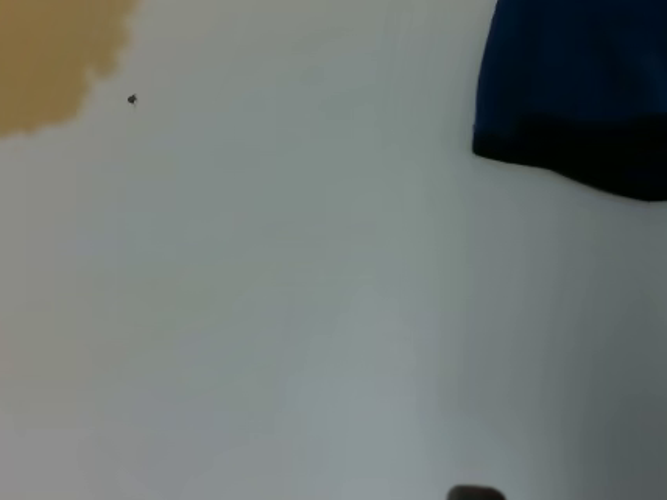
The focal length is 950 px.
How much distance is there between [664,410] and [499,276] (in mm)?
92

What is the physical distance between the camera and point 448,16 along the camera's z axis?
450mm

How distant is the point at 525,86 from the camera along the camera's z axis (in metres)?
0.432

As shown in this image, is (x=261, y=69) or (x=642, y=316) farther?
(x=261, y=69)

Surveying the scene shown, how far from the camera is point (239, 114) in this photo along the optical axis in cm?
45.3

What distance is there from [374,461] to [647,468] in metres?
0.119

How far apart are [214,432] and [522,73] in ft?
0.705

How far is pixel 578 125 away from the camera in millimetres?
428

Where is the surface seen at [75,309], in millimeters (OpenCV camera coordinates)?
(-120, 28, 446)

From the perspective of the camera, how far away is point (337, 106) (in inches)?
17.64

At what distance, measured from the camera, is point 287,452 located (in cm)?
42.4

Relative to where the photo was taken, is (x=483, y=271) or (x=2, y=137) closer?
(x=483, y=271)

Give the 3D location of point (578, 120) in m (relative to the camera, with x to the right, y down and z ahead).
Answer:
(0.111, -0.058, 0.428)

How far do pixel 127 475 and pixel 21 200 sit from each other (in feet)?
0.458

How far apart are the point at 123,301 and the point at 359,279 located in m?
0.110

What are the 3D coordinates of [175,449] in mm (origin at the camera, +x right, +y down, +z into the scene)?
(-72, 91, 431)

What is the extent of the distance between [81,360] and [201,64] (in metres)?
0.150

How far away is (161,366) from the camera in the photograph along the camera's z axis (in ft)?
1.434

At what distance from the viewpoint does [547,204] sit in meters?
0.429

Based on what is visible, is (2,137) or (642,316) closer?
(642,316)

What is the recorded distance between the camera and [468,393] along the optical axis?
41.9 centimetres
